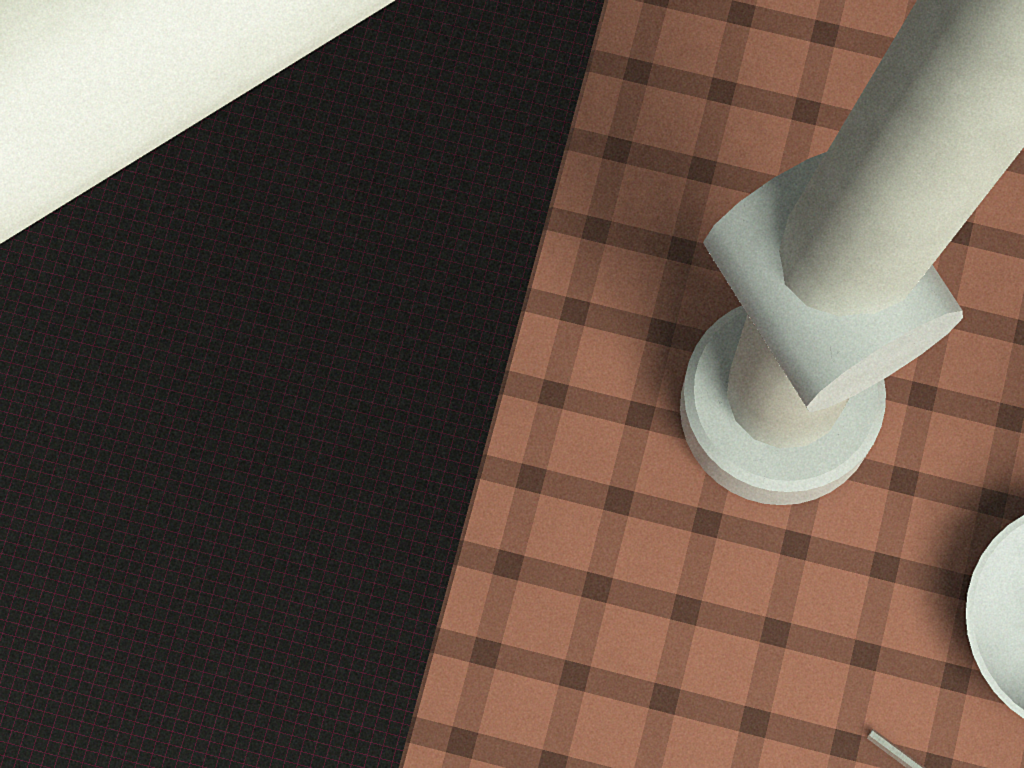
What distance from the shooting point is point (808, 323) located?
2.687 ft

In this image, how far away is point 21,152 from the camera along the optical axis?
34.4 centimetres

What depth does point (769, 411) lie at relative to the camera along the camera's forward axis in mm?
947

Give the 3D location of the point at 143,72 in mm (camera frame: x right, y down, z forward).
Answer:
(-54, -46, 343)

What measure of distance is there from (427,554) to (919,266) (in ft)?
3.902

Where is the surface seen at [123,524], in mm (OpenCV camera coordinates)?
(-325, 117, 1941)

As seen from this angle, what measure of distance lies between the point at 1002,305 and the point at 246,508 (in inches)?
39.77

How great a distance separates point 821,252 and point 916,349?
86mm

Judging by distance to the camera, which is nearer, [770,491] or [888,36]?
[770,491]

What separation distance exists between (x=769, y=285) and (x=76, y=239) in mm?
1272

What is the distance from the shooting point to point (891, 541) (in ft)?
3.345

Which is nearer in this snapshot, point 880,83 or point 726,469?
point 880,83

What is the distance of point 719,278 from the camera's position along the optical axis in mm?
1051

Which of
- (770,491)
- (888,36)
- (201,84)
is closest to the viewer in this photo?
(201,84)

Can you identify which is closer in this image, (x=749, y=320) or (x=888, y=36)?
(x=749, y=320)

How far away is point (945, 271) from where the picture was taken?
1052 mm

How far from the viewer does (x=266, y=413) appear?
1.965 m

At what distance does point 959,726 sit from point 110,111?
0.725 meters

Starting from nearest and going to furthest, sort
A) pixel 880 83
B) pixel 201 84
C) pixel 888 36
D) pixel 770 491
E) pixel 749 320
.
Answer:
pixel 201 84, pixel 880 83, pixel 749 320, pixel 770 491, pixel 888 36

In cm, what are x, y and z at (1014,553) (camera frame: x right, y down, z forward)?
(21.7, 7.3, 100.3)

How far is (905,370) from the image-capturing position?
40.93 inches

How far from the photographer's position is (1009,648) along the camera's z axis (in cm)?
100.1

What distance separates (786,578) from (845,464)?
60mm
